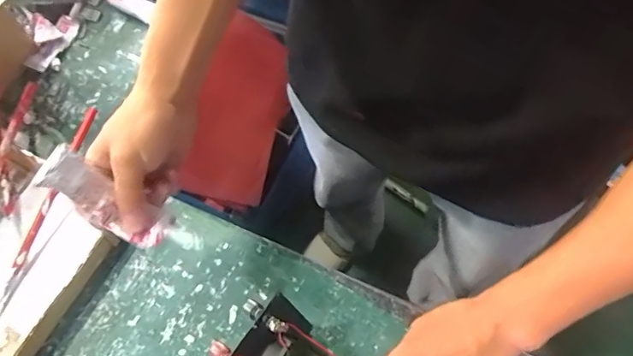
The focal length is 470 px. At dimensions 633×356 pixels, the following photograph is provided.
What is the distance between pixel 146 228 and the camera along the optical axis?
1.265ft

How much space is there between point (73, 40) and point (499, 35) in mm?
619

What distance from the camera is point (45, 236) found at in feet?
1.826

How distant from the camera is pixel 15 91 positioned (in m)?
0.702

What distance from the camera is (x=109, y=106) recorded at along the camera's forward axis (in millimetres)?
657

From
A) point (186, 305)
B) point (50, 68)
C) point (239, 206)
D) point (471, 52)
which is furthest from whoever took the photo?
point (239, 206)

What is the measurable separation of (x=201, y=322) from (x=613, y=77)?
44.1 cm

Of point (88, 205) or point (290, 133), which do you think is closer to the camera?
point (88, 205)

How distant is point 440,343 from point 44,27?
2.233 feet

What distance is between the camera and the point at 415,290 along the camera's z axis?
1.122 meters

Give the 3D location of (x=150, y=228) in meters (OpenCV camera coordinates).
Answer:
(-0.135, 0.042, 0.387)

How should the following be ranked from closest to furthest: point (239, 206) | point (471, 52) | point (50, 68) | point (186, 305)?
point (471, 52) < point (186, 305) < point (50, 68) < point (239, 206)

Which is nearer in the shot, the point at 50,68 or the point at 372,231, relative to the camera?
the point at 50,68

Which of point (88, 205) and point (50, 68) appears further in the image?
point (50, 68)

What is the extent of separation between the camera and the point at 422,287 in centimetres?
106.7

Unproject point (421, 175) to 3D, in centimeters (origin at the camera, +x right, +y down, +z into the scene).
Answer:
(10.2, -0.3, 46.3)

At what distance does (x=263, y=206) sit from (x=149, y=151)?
0.821 metres

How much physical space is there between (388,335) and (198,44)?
341mm

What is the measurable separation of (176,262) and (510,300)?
35.8cm

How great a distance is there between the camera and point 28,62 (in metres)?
0.661

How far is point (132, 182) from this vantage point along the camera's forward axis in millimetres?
366

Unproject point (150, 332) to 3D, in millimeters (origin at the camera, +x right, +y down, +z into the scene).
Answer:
(-179, 166, 510)

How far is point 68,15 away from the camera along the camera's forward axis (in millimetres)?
699
